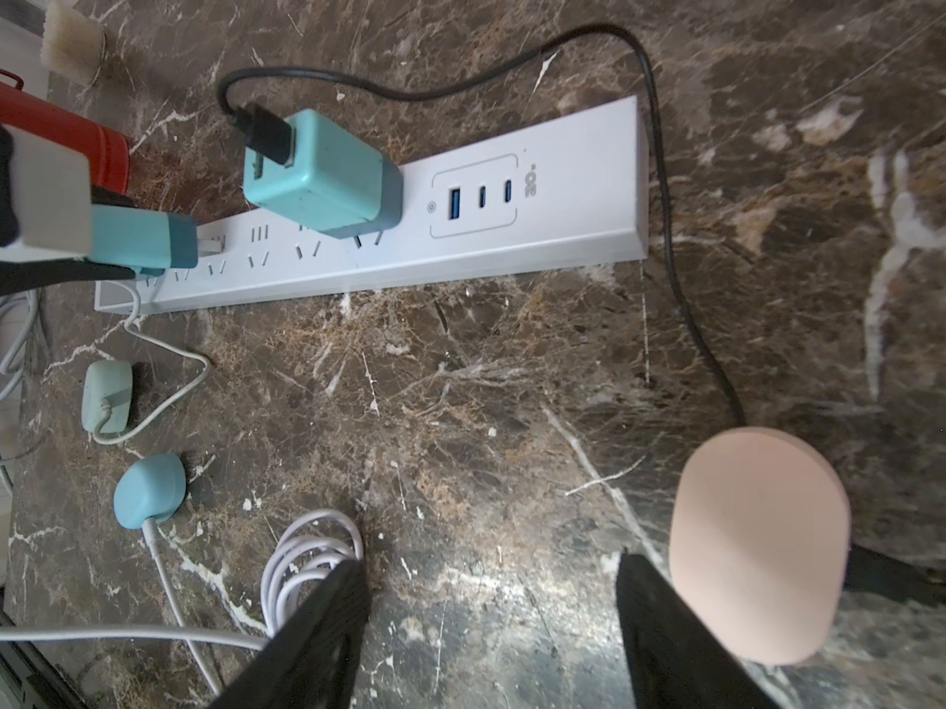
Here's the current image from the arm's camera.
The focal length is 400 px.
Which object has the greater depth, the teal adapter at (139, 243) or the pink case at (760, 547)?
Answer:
The teal adapter lies farther out.
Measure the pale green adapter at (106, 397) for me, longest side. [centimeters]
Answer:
It's about 6.1 centimeters long.
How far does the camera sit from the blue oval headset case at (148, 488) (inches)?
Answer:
11.1 inches from the camera.
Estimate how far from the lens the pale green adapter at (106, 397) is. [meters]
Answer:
Looks like 0.329 meters.
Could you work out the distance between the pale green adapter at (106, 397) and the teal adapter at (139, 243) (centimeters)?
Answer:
It comes to 21.2 centimeters.
